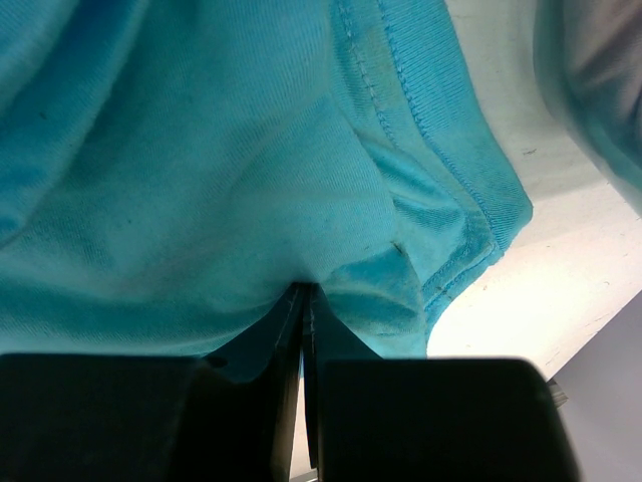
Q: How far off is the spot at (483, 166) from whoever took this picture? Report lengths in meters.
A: 0.129 m
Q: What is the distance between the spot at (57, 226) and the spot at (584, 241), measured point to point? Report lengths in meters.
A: 0.226 m
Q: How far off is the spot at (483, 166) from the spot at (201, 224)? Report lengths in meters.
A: 0.091 m
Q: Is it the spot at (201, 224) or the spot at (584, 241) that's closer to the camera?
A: The spot at (201, 224)
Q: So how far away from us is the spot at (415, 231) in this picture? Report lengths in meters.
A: 0.144 m
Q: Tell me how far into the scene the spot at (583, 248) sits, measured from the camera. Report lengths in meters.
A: 0.205 m
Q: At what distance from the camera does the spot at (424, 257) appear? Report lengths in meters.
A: 0.157 m
